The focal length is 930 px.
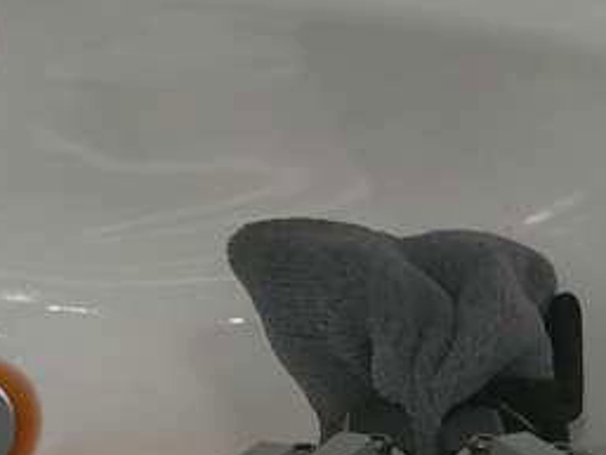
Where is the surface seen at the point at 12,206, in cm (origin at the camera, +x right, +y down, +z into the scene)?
(-9.8, -0.8, 32.1)

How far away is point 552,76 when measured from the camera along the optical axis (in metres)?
0.27

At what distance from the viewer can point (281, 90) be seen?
11.35 inches

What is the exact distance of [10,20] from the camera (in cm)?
28.7

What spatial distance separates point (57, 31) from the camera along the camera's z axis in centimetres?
28.7

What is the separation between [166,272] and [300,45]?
0.09 metres

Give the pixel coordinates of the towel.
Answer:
(397, 317)

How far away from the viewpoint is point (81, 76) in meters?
0.29

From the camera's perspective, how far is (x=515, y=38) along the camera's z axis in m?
0.27

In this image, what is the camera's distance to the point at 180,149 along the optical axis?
0.30 m

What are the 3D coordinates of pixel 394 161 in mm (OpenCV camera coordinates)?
(30, -21, 290)

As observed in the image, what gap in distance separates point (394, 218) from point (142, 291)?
9.3cm

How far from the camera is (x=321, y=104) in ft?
0.94

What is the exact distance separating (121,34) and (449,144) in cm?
10.6

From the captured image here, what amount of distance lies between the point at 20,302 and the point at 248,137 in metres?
0.10
